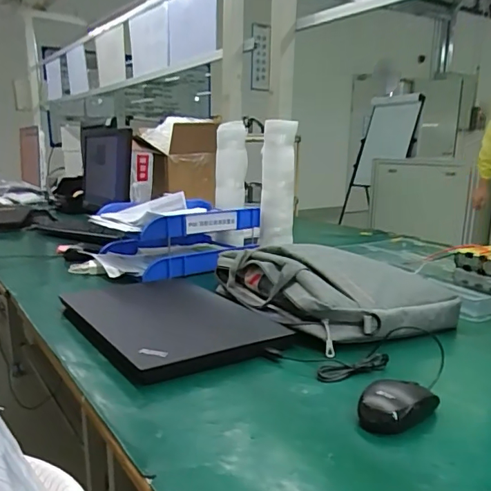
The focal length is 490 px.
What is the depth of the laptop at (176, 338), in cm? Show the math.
Edge pixels: (60, 296), (293, 335)
Physical size ≈ 39.5 cm
Apparent size = √((293 − 60)² + (335 − 296)²) = 236 px
Distance from the camera = focal length × physical size ÷ apparent size = 490 × 39.5 ÷ 236 = 82.0 cm
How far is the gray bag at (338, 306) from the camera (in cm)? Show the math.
Edge pixels: (221, 254), (455, 328)
Physical size ≈ 45.8 cm
Apparent size = √((455 − 221)² + (328 − 254)²) = 245 px
Distance from the camera = focal length × physical size ÷ apparent size = 490 × 45.8 ÷ 245 = 91.6 cm
